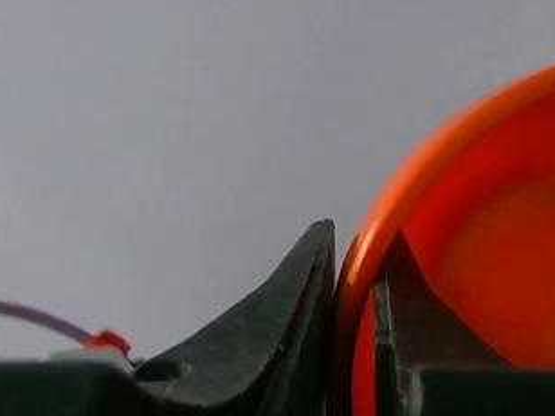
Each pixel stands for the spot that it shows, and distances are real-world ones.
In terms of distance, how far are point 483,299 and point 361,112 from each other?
0.502m

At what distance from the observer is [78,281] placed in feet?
2.441

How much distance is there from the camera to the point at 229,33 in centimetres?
65.1

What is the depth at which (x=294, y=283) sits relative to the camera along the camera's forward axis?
0.108 m

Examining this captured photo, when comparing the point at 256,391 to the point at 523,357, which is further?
the point at 523,357

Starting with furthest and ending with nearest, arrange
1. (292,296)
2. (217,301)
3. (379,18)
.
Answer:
1. (217,301)
2. (379,18)
3. (292,296)

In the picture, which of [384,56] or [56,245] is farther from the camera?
[56,245]

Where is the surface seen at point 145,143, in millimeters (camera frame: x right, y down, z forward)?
(-123, -62, 690)

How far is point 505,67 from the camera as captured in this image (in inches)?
24.59

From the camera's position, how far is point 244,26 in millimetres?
647

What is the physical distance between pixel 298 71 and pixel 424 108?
123 mm

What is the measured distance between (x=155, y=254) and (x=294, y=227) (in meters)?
0.139

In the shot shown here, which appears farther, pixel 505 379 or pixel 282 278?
pixel 282 278

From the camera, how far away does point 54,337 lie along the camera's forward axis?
74.1 centimetres

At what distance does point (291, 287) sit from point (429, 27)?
563 mm

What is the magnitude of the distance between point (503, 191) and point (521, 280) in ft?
0.075

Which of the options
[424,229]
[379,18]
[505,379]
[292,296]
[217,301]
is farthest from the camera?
[217,301]

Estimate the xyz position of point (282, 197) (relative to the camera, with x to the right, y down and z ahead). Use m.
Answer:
(0.006, -0.011, 0.691)

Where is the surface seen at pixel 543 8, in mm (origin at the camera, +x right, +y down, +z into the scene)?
(239, -181, 603)

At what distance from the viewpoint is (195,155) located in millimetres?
689

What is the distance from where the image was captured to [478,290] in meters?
0.167

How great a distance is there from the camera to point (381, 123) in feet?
2.154

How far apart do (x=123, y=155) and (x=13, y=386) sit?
67.6 centimetres
